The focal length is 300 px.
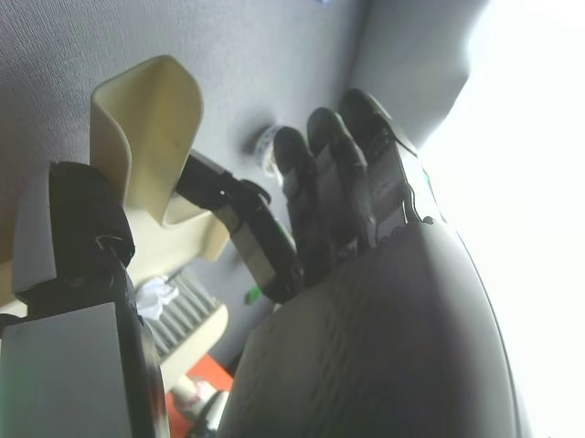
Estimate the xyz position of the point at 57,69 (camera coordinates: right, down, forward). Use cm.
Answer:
(-9.1, -5.8, 10.4)

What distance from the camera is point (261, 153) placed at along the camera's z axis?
9.02 inches

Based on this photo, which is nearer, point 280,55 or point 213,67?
point 213,67

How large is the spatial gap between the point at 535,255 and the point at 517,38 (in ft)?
0.781

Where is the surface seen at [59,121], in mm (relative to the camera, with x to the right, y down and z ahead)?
(-99, -43, 115)

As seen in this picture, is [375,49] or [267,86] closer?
[267,86]

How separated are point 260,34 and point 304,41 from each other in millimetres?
47

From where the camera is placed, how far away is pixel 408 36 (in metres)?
0.237

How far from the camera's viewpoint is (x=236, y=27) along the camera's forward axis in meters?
0.155

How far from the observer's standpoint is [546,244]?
331 millimetres

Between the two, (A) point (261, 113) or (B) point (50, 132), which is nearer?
(B) point (50, 132)

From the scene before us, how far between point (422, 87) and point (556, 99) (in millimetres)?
105

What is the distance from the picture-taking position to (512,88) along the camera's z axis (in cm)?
24.5

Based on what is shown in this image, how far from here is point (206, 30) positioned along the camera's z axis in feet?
0.469

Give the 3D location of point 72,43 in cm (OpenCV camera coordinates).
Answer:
(-8.4, -6.7, 10.3)

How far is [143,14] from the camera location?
11.6 centimetres

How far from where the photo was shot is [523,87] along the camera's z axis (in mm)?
241

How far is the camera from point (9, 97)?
0.320ft

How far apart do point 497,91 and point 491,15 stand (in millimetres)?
68

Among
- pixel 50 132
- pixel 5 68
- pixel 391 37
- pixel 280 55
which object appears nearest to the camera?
pixel 5 68

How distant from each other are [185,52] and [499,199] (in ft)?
1.056

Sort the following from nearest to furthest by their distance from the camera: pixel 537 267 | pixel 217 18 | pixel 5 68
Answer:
pixel 5 68 < pixel 217 18 < pixel 537 267

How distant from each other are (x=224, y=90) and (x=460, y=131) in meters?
0.225
